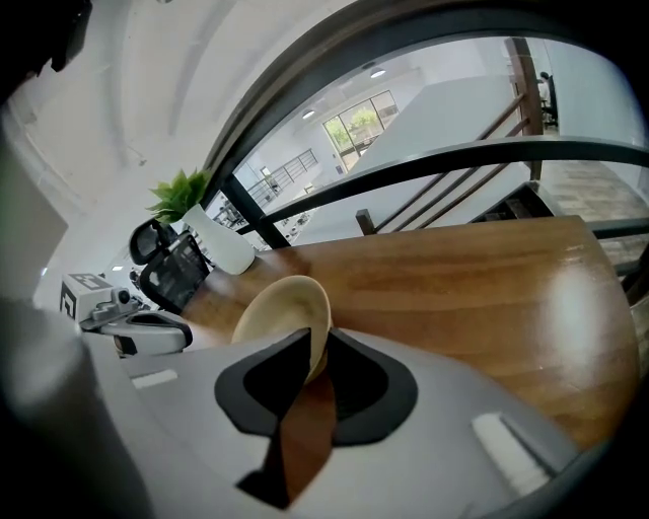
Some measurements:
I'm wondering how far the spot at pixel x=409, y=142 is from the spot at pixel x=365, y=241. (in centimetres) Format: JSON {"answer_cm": 158.2}
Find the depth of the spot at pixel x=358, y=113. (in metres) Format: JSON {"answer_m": 4.484}
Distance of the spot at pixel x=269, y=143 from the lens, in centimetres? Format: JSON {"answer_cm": 465.8}
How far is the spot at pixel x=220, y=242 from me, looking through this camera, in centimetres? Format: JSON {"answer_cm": 34.6}
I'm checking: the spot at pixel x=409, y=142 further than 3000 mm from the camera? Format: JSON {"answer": false}
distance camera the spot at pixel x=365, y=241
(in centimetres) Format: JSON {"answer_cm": 21.7}
